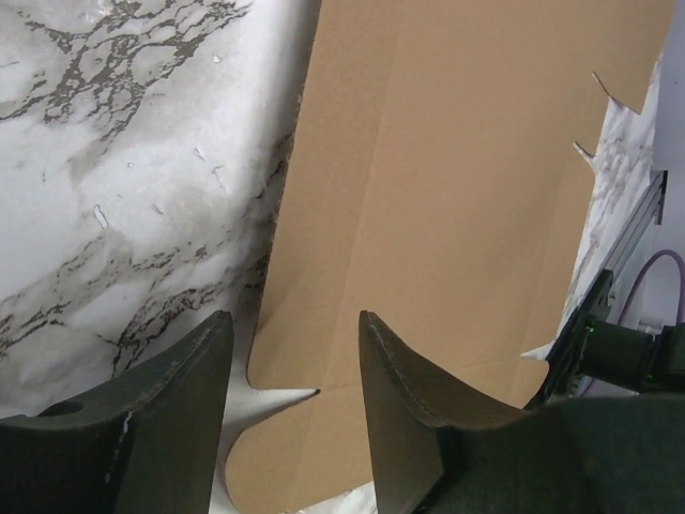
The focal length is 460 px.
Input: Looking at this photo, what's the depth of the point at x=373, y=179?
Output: 204 millimetres from the camera.
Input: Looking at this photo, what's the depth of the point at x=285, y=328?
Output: 181 millimetres from the camera.
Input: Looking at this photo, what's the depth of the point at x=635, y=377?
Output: 466 millimetres from the camera.
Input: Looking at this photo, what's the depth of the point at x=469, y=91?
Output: 251 millimetres from the camera.
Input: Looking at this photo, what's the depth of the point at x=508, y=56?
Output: 275 millimetres from the camera.
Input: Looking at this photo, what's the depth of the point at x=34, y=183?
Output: 110 millimetres from the camera.
